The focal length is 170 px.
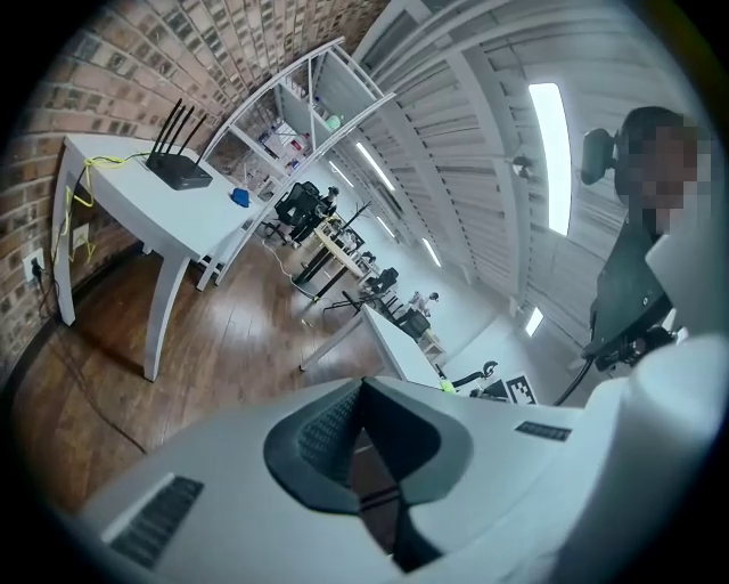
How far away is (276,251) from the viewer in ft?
8.788

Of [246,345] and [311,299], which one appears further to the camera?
[311,299]

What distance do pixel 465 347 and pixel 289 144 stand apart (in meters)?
5.168

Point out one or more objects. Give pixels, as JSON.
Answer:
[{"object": "router", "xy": [180, 173]}]

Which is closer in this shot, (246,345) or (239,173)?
(246,345)

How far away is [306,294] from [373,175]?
3.943 m

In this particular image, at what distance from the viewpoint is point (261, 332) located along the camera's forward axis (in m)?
1.264

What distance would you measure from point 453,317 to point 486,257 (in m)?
1.809

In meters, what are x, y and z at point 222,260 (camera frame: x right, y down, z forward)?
(-1.139, -0.228, 1.141)

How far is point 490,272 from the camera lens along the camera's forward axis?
3.873 m

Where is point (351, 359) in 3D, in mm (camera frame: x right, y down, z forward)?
(-161, 900, 2071)

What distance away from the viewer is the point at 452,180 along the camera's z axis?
103.79 inches

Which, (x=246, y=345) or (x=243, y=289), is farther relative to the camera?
(x=243, y=289)

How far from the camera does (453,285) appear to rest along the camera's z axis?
15.062 ft

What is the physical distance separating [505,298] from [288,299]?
5.223 metres

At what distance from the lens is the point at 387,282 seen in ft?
15.573

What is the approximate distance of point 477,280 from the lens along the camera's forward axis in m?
4.428

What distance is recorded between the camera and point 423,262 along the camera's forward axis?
489.1 centimetres
